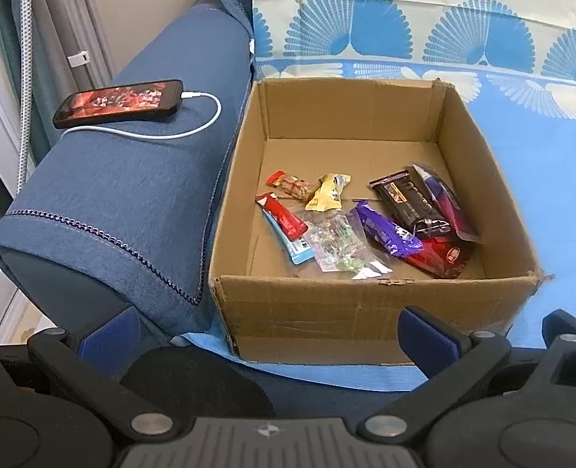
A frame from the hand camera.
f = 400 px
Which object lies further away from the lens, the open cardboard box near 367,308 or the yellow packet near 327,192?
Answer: yellow packet
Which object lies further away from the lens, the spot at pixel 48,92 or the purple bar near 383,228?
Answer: spot at pixel 48,92
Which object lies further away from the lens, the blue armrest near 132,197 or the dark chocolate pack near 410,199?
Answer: dark chocolate pack
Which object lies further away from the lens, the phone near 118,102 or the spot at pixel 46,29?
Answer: spot at pixel 46,29
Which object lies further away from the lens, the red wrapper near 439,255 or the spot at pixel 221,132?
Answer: spot at pixel 221,132
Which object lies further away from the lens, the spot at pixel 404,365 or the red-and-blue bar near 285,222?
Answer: red-and-blue bar near 285,222
